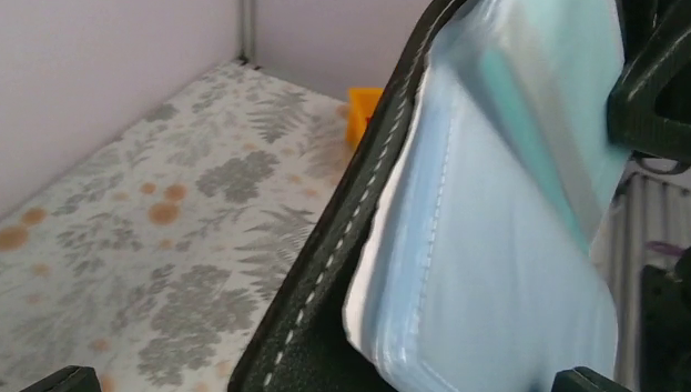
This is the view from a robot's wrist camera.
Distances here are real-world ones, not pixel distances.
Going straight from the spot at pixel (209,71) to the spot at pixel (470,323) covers 874 mm.
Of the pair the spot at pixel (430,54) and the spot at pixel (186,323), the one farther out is the spot at pixel (186,323).
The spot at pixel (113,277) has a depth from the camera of 532 mm.
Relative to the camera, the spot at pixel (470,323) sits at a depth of 75 mm.
